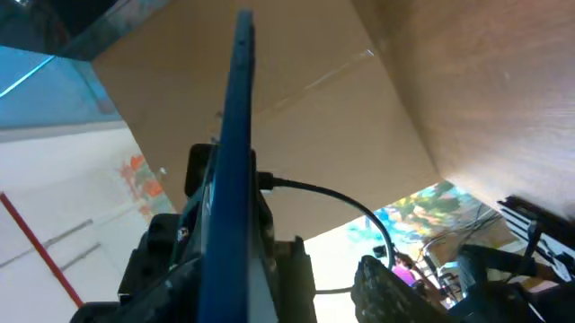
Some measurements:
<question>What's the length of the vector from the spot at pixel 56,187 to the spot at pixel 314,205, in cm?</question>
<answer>237.1 cm.</answer>
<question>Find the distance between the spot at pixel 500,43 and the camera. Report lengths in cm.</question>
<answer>29.4 cm.</answer>
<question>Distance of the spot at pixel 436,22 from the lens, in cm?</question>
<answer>39.5 cm.</answer>
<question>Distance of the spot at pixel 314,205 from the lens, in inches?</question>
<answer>34.2 in.</answer>
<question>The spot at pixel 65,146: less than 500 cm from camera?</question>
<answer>Yes.</answer>
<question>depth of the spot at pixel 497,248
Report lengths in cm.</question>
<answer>209.8 cm.</answer>
